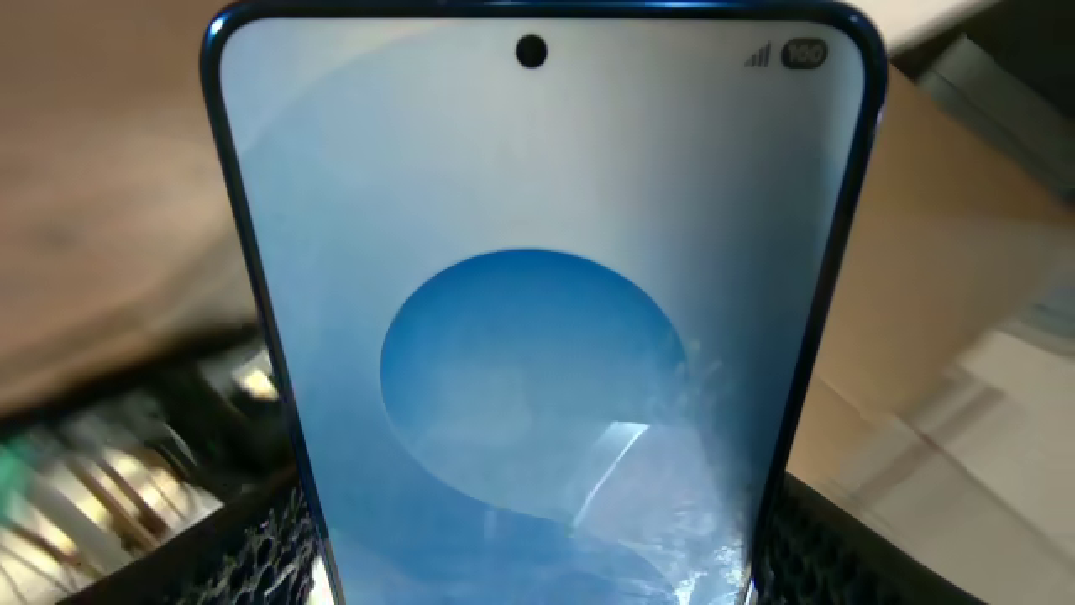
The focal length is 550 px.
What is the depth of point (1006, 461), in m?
2.289
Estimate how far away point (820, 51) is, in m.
0.061
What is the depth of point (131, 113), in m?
0.280
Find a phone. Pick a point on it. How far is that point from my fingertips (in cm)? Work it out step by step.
Where the fingertips would meet: at (536, 496), depth ≈ 9.5 cm
Phone: at (543, 182), depth ≈ 6.8 cm
Forward = object depth − fingertip depth = 6.8 − 9.5 = -2.7 cm
Right of the fingertips ≈ 0.1 cm
Down from the fingertips ≈ -4.9 cm
Straight-line distance = √(forward² + right² + down²) = √((-2.7)² + 0.1² + (-4.9)²) = 5.6 cm
